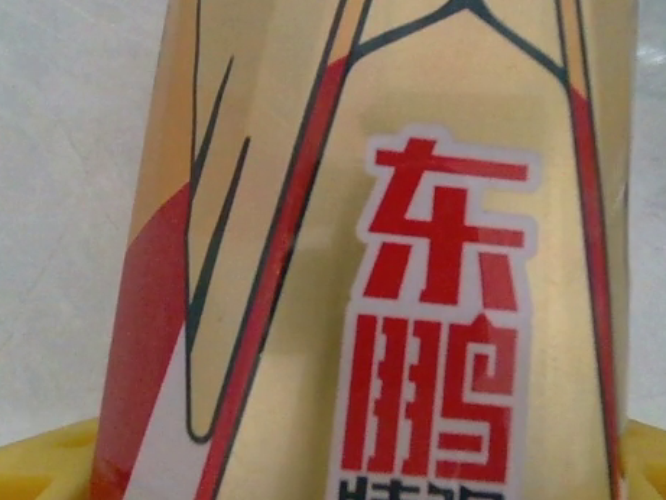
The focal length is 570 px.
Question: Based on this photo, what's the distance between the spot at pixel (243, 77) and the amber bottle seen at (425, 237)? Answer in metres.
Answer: about 0.026 metres

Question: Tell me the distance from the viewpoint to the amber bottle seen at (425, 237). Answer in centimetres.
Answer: about 5.9 centimetres

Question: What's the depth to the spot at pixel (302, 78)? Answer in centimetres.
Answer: about 6.0 centimetres

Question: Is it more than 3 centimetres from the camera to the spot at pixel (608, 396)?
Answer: yes

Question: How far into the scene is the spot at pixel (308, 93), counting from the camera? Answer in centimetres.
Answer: about 6.0 centimetres

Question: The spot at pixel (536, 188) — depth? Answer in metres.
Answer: about 0.060 metres

